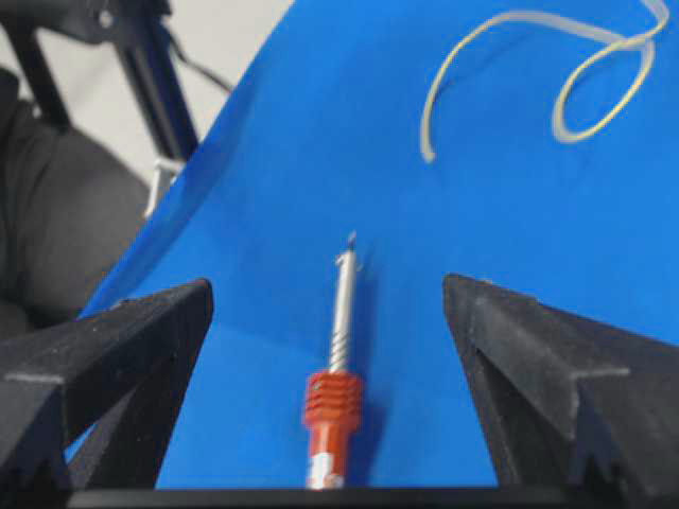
distance from camera to the surface at column 429, row 66 in inches?
17.7 inches.
How far does the camera sit from the surface at column 81, row 173 in inches?
It's about 24.1 inches away.
depth from camera for the surface at column 223, row 195
Use inches.
It's roughly 15.8 inches from the lens.
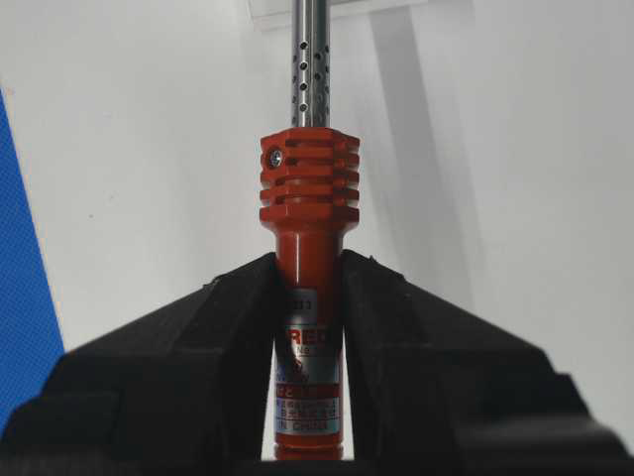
distance from camera to the surface at column 593, row 32 in inches?
8.1 inches.
How far does the camera sit from the surface at column 15, row 321 in inches?
It's about 8.7 inches away.
depth from camera for the surface at column 393, row 288
Use inches.
It's roughly 4.5 inches from the lens.
